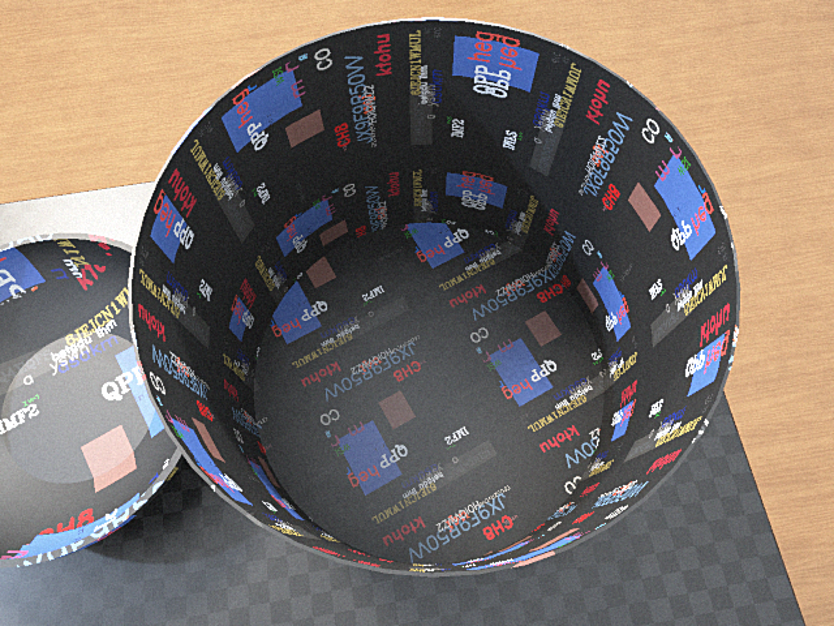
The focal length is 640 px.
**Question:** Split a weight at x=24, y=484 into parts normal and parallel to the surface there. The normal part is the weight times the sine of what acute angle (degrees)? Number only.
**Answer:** 59

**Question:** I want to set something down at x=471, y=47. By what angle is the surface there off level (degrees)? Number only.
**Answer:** 90

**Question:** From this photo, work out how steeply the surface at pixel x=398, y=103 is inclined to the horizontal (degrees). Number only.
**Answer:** 90

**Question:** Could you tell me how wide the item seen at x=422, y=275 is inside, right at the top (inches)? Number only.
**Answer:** 8.1

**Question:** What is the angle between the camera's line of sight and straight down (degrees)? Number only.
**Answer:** 21

